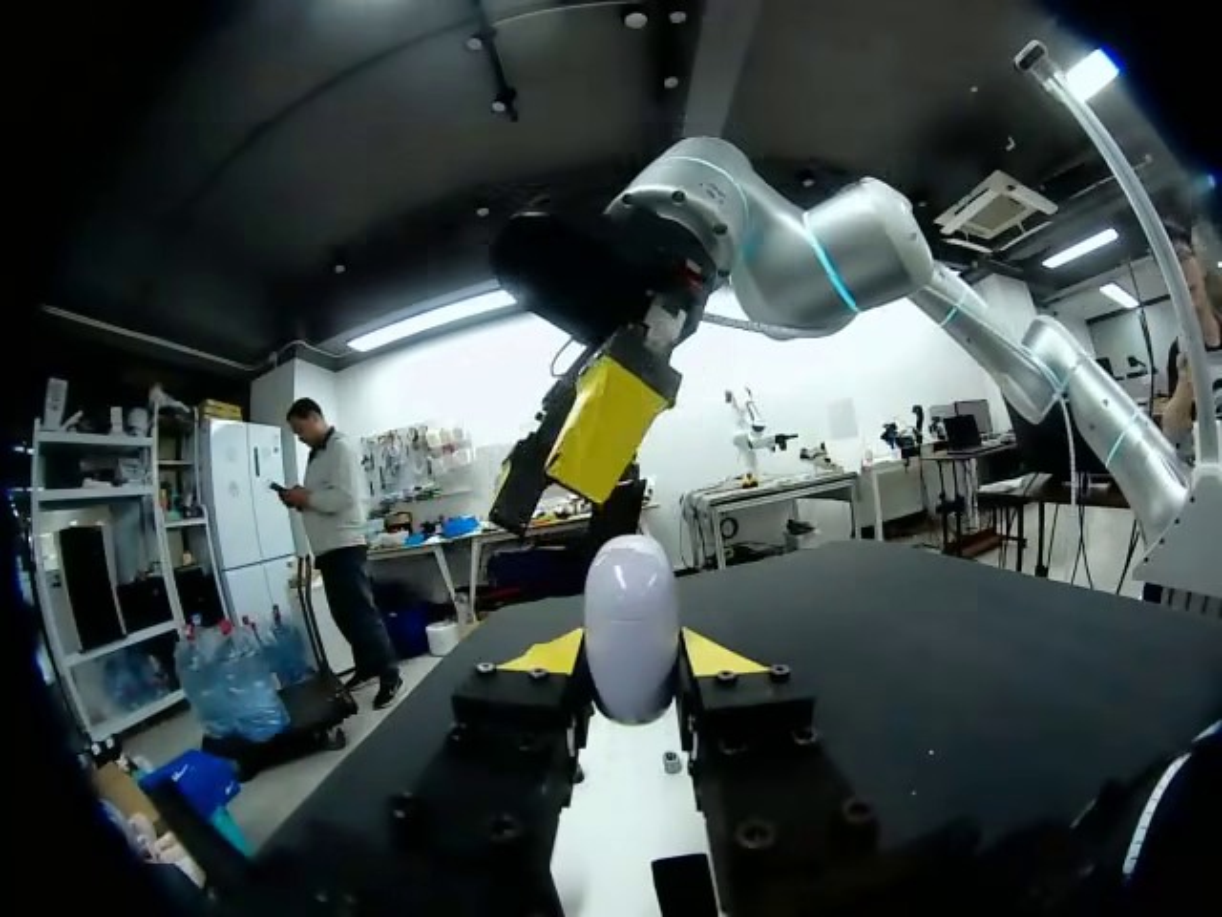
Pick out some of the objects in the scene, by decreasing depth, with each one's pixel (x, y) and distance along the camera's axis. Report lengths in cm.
computer monitor: [978, 409], 295.7 cm
white workbench: [478, 539], 256.1 cm
white workbench: [713, 505], 226.0 cm
white bucket: [442, 637], 225.2 cm
computer monitor: [963, 432], 202.3 cm

